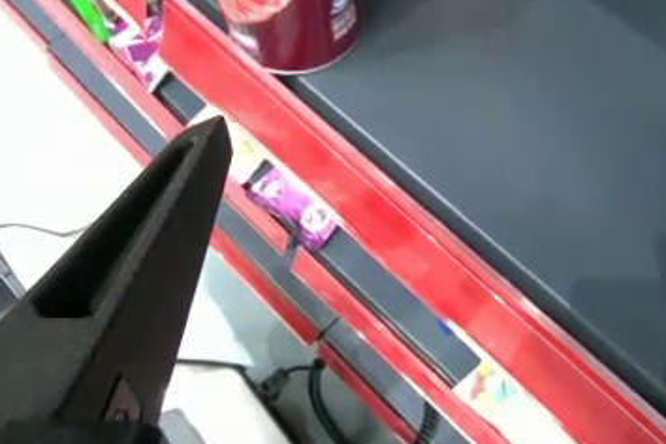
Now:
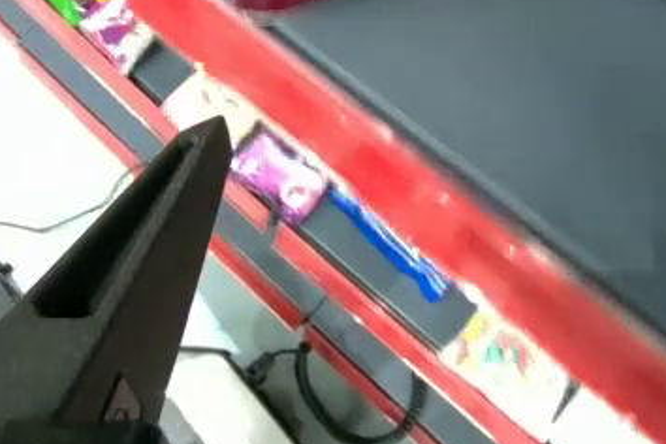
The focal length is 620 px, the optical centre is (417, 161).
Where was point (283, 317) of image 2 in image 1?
[298, 332]
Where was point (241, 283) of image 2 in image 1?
[259, 297]
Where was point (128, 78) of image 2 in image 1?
[154, 94]
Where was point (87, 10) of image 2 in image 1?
[117, 26]
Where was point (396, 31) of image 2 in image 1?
[419, 92]
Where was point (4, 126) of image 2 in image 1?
[32, 131]
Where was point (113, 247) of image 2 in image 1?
on the gripper
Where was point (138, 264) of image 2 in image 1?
on the gripper
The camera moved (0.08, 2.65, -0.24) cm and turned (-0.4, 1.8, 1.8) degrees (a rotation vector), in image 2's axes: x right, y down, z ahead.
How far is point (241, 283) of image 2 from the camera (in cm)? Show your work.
Same point in image 1: (259, 297)
Lens distortion: small
Corrected for the turn = (259, 297) rotated by (0.4, -1.8, -1.8) degrees = (243, 299)
Parallax in y = 299 - 283 = 16 px
Pixels from centre = 299 - 161 = 138 px
Depth = (focal length * move down - pixels from centre * move ahead) / parallax = (620 * 2.65 - 138 * (-0.24)) / 16 = (1643 - (-33.12)) / 16 = 1676.12 / 16 = 104.8 cm
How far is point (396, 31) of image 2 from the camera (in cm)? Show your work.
Same point in image 1: (419, 92)
Lens distortion: small
Corrected for the turn = (419, 92) rotated by (0.4, -1.8, -1.8) degrees = (397, 88)
Parallax in y = 88 - 31 = 57 px
Pixels from centre = 88 - 161 = -73 px
Depth = (focal length * move down - pixels from centre * move ahead) / parallax = (620 * 2.65 - (-73) * (-0.24)) / 57 = (1643 - 17.52) / 57 = 1625.48 / 57 = 28.5 cm
